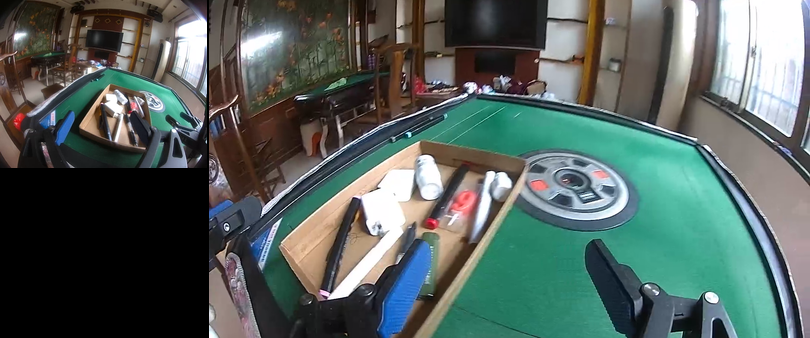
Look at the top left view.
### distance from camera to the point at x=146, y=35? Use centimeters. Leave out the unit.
173

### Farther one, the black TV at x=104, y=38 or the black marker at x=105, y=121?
black TV

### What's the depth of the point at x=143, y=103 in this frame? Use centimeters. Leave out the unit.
34

